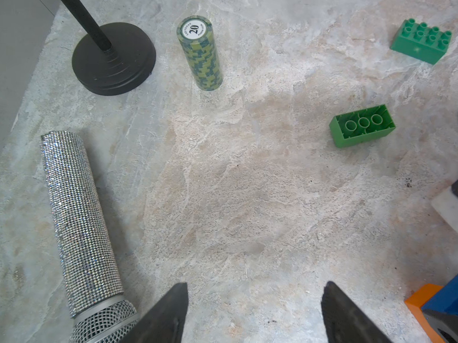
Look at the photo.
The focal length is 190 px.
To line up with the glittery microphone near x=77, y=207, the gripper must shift left.
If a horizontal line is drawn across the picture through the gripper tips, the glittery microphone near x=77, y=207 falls above it.
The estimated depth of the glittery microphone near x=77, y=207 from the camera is 19 centimeters.
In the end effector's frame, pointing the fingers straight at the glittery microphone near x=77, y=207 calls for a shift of 17 centimeters left and 2 centimeters down.
